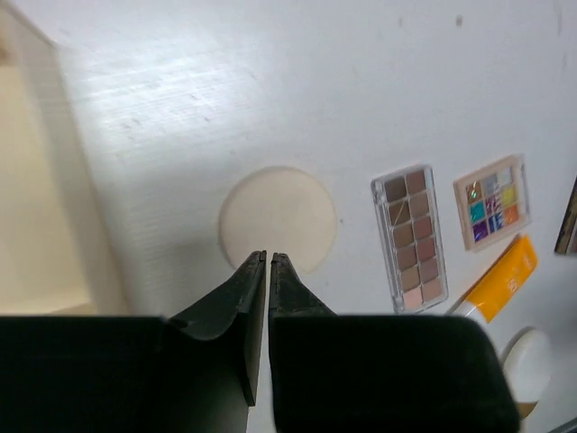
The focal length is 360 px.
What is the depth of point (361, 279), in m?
0.30
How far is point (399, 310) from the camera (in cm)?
32.3
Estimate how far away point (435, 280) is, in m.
0.33
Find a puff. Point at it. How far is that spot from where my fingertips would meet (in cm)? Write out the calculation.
Where the fingertips would meet: at (268, 259), depth ≈ 14.9 cm
Puff: at (279, 212), depth ≈ 26.8 cm
Ahead = object depth − fingertip depth = 26.8 − 14.9 = 11.9 cm
Right of the fingertips ≈ 0.3 cm
Down from the fingertips ≈ -2.2 cm
Total distance = √(ahead² + right² + down²) = √(11.9² + 0.3² + (-2.2)²) = 12.1 cm
